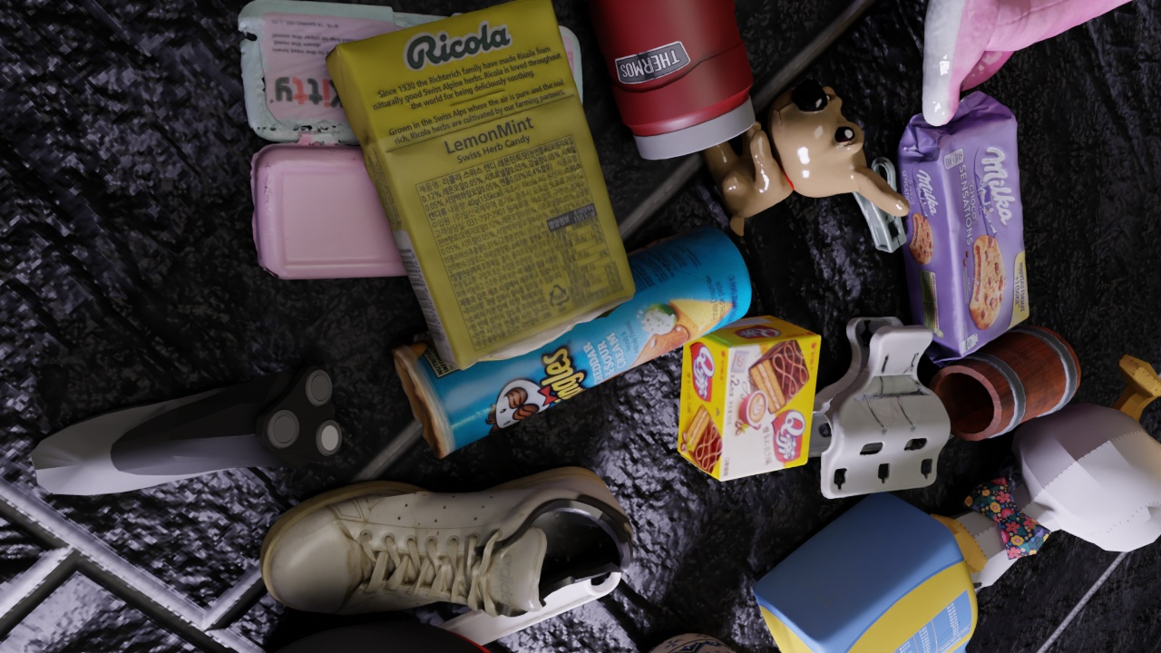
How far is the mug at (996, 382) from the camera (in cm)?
73.2
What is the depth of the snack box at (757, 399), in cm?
62.1
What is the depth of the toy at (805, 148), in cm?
57.1
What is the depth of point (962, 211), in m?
0.647
